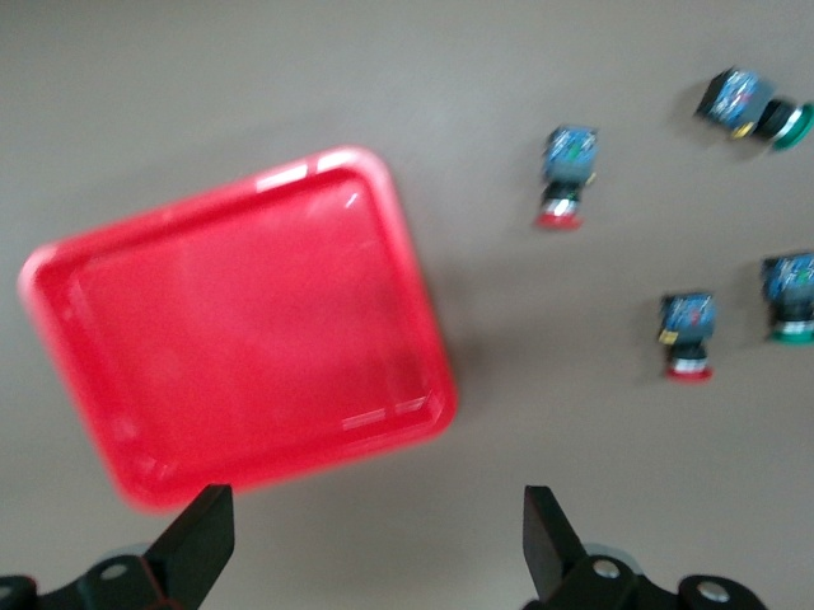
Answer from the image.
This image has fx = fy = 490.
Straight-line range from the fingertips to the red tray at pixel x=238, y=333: 33.1 centimeters.
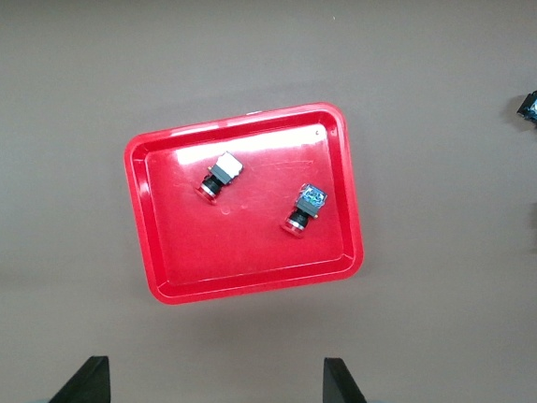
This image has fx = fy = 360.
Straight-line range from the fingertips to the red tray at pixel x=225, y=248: 41.3 centimeters.
